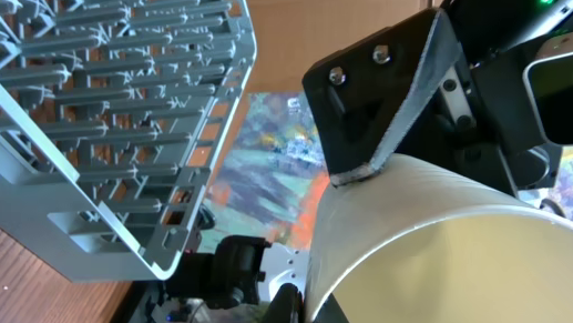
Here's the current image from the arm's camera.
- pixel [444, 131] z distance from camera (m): 0.164
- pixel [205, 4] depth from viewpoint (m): 0.618
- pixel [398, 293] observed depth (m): 0.135
